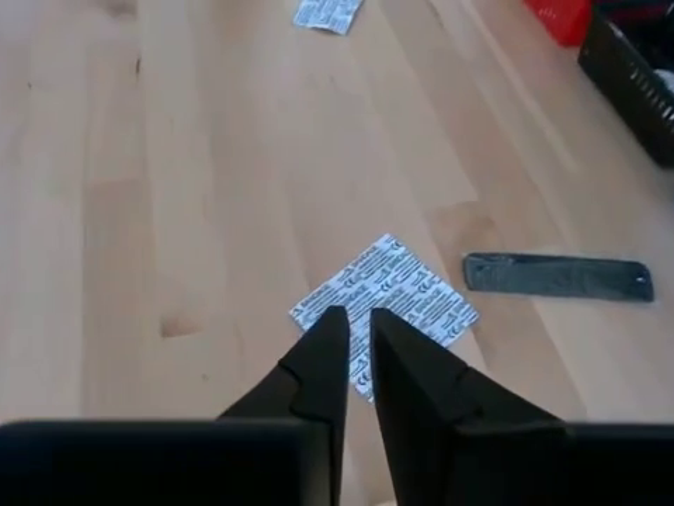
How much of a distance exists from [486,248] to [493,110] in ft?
0.46

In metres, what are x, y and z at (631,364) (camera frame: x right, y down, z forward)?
(0.180, 0.068, 0.285)

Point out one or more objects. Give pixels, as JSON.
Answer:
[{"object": "clear packet", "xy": [385, 298]}]

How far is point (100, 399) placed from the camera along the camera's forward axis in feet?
0.82

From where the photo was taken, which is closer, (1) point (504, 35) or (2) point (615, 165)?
(2) point (615, 165)

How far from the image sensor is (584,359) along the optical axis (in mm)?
285

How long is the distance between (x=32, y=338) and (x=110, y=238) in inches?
3.03

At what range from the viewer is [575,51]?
1.434 ft

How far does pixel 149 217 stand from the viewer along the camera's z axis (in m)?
0.31

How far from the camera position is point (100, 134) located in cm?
34.6

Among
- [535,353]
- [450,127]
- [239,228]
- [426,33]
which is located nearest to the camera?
[535,353]

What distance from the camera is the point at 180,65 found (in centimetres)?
39.2

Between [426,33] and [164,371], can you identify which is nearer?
[164,371]

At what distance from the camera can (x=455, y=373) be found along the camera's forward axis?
2.90 inches

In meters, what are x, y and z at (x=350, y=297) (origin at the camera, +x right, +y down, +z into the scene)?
(0.008, 0.028, 0.294)

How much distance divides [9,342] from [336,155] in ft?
0.82

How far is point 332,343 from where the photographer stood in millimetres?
83

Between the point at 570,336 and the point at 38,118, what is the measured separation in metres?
0.42
